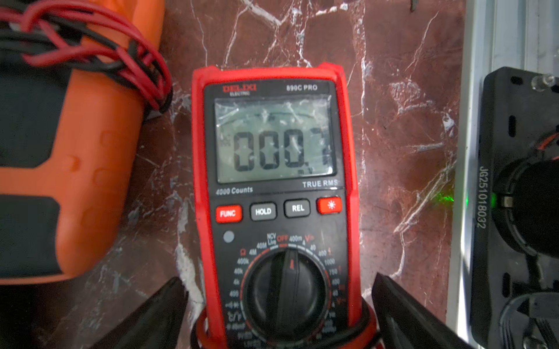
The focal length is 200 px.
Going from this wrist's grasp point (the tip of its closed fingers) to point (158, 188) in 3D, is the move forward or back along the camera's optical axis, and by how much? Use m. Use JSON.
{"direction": "forward", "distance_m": 0.038}

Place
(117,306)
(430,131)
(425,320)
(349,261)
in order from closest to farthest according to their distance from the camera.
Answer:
(425,320)
(349,261)
(117,306)
(430,131)

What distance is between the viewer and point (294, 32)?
15.2 centimetres

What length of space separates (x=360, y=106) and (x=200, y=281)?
167 mm

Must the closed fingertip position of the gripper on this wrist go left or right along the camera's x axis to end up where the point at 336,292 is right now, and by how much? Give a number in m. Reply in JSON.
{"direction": "right", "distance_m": 0.025}

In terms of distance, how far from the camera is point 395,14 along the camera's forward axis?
16.1 cm

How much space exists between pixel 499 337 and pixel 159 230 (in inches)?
9.51

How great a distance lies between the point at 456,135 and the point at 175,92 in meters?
0.220

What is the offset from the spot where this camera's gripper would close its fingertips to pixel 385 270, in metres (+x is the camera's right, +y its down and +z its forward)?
(0.079, 0.017, 0.051)

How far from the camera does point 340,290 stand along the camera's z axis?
0.281 feet

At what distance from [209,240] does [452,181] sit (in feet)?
0.601

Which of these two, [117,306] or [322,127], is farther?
[117,306]

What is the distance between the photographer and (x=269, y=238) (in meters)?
0.085

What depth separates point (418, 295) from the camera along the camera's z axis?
0.481ft

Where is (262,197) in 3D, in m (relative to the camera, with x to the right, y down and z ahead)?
(-0.007, 0.010, 0.087)

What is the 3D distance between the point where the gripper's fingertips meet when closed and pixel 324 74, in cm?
9.9

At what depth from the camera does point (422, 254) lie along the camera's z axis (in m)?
0.149

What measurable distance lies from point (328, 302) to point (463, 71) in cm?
20.3

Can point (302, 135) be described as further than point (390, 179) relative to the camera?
No

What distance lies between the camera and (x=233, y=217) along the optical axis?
8.5cm

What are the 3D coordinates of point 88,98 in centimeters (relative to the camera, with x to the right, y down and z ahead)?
(-8.8, -3.3, 9.0)

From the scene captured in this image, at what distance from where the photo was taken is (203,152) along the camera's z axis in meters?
0.088

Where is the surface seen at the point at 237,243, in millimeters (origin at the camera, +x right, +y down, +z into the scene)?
(-18, 28, 84)

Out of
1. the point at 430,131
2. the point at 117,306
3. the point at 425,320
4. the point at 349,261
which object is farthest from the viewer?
the point at 430,131

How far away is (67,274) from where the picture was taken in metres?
0.086

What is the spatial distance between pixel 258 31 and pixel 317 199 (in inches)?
5.21

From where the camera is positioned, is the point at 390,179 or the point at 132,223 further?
the point at 390,179
